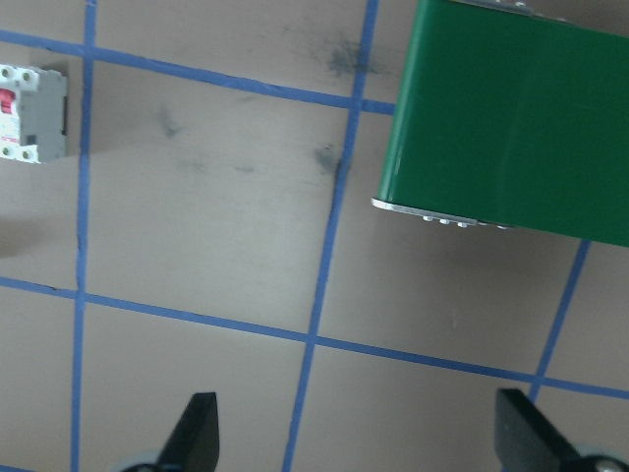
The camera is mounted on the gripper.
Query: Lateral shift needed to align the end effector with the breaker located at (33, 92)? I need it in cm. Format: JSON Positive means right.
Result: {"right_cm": -24.3}
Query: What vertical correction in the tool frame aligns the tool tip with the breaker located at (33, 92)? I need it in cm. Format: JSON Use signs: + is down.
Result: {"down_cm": -15.2}
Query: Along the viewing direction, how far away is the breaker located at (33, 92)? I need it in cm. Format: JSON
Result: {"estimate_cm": 36.8}
